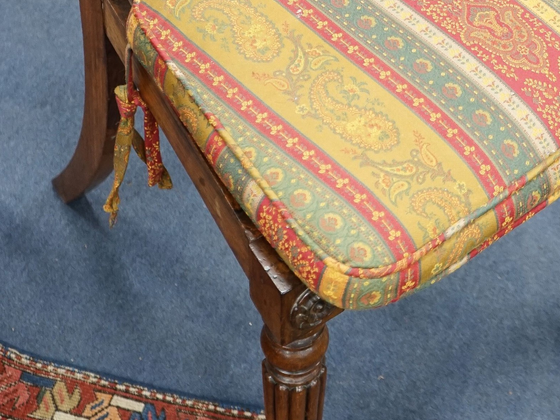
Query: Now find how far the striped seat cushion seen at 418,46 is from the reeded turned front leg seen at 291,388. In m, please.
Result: 0.27 m
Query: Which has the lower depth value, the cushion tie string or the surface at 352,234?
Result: The surface at 352,234
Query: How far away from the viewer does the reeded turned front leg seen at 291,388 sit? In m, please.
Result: 1.29 m
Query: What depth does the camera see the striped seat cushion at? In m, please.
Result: 1.30 m
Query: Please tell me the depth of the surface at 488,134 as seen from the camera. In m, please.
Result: 1.25 m
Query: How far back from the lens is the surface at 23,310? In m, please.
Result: 1.62 m
